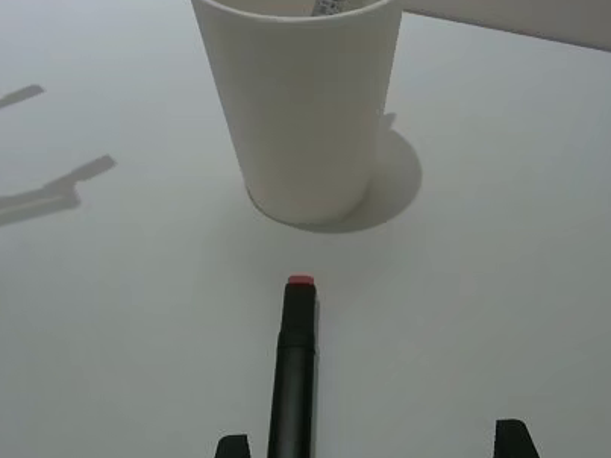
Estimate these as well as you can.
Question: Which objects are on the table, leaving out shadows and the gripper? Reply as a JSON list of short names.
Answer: ["cup", "pen"]

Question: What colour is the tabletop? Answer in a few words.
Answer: White or pale grey

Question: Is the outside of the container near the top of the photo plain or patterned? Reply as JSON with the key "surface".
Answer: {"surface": "plain"}

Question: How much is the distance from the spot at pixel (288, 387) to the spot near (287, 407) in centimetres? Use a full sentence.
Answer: The real-world distance between the spot at pixel (288, 387) and the spot near (287, 407) is approximately 0.8 cm.

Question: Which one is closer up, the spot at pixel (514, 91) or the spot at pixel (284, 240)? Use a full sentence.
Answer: For the spot at pixel (514, 91) versus the spot at pixel (284, 240), closer to the camera is the spot at pixel (284, 240).

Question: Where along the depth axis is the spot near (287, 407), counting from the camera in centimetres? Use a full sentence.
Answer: In camera coordinates, the spot near (287, 407) has a depth of 21.4 cm.

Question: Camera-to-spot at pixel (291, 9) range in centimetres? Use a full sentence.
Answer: From the lens, the spot at pixel (291, 9) is about 28.6 cm away.

